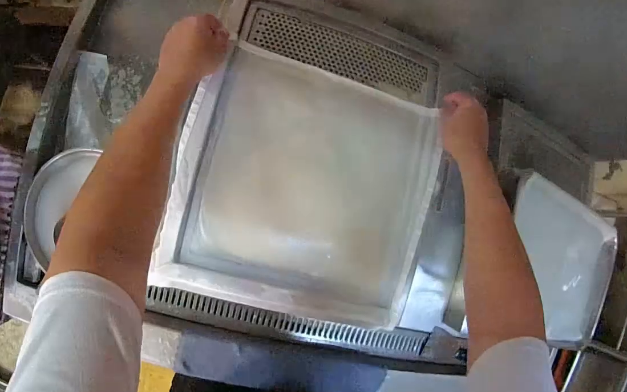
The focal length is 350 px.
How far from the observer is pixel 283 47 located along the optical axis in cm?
54.5

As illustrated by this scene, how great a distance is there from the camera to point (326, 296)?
1.747 ft

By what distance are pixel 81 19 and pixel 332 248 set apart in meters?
0.63

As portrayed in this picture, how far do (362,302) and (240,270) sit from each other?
0.679 ft

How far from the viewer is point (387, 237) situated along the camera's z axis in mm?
570

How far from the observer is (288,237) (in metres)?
0.53

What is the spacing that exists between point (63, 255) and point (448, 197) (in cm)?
68.7

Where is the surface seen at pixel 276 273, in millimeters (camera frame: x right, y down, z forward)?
(-53, 113, 502)

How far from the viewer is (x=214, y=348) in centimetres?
52.6

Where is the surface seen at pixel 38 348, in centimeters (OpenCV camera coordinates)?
(-17.5, 9.5, 15.9)

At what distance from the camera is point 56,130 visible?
0.50m

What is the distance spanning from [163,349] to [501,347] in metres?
0.51

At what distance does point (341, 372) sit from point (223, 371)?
0.21 metres

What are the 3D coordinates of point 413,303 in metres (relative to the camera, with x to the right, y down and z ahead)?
(0.217, 0.219, 0.696)

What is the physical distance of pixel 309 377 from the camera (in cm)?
55.9

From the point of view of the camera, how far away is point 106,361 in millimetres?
179

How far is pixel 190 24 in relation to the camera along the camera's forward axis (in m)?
0.41
